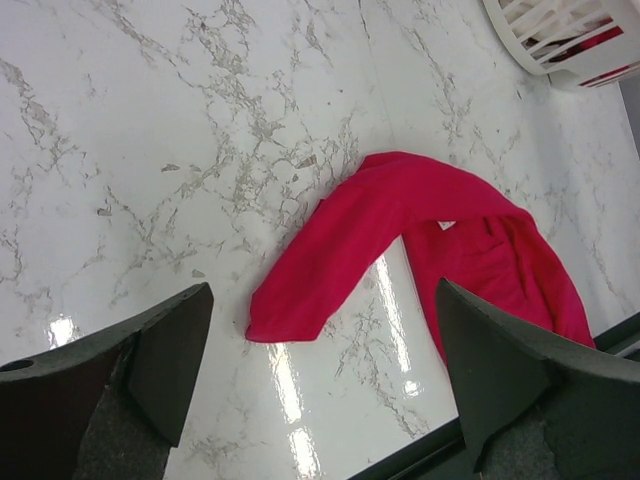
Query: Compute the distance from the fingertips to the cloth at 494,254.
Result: 363 mm
